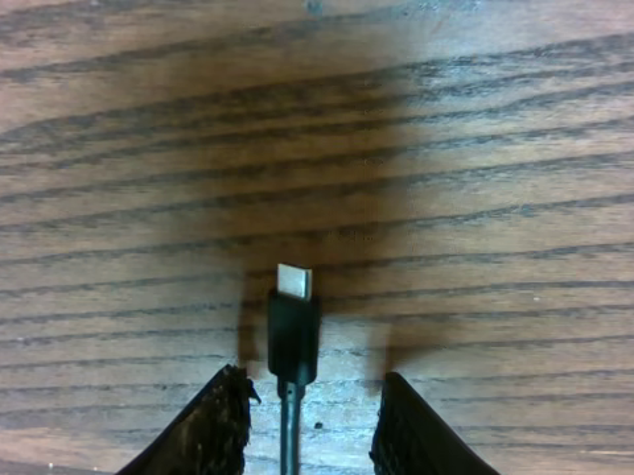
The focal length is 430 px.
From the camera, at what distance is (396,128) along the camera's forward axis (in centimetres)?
8.7

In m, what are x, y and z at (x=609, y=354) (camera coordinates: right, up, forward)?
(0.068, -0.027, 0.099)

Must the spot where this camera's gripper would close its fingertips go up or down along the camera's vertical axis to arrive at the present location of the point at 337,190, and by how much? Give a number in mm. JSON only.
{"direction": "up", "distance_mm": 44}

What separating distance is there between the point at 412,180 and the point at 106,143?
65 mm

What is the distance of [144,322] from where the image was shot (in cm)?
10.2

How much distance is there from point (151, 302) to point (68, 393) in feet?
0.12

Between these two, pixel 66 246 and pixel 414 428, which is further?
pixel 66 246

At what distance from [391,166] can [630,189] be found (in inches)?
1.97

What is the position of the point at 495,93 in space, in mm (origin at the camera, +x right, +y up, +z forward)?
(35, 29, 84)

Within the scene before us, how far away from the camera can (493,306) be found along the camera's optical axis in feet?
0.32

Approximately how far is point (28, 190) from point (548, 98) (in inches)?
4.38

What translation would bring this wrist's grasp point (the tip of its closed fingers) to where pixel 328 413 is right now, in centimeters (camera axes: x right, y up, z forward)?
(0.3, -0.9, 1.2)

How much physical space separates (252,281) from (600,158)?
0.255 ft

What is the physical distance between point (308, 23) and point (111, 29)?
39 millimetres

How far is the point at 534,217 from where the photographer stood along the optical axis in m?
0.09

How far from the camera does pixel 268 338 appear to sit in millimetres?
98

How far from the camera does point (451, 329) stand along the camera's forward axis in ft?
0.32

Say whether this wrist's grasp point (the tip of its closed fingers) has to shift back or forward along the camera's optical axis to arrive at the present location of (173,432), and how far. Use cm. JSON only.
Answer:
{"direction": "back", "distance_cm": 3.0}

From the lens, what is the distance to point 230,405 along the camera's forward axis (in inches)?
3.09

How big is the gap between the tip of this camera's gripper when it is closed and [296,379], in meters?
0.006

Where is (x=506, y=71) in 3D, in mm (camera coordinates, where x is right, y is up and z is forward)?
(37, 32, 83)

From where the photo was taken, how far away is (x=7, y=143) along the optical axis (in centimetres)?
9.1

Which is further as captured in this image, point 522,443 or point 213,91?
point 522,443

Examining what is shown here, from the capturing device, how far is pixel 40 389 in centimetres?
10.8
